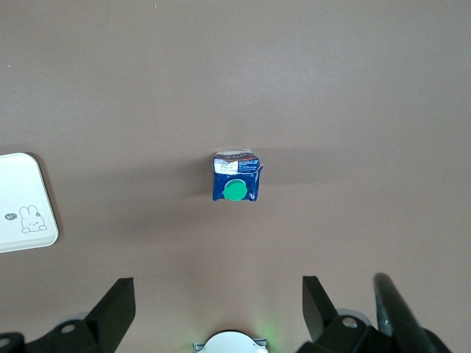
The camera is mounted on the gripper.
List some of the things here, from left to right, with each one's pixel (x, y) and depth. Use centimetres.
1. white plastic tray: [27, 220]; 64.7 cm
2. blue drink carton: [236, 173]; 41.9 cm

